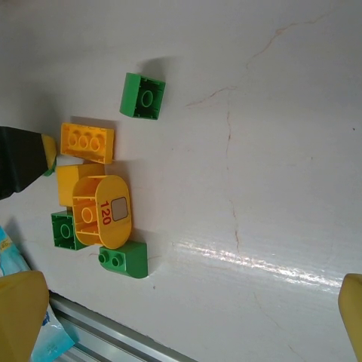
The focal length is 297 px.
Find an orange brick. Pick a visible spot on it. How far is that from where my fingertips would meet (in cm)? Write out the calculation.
Where the fingertips would meet: at (193, 287), depth: about 9.4 cm
Orange brick: at (86, 141), depth: about 27.9 cm
Ahead = object depth - fingertip depth = 27.9 - 9.4 = 18.5 cm
Right of the fingertips: about -9.8 cm
Down from the fingertips: about -7.1 cm
Straight-line distance = sqrt(ahead^2 + right^2 + down^2) = sqrt(18.5^2 + (-9.8)^2 + (-7.1)^2) = 22.1 cm
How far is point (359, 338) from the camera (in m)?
0.085
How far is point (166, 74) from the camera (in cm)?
23.9
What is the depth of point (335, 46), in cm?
17.6
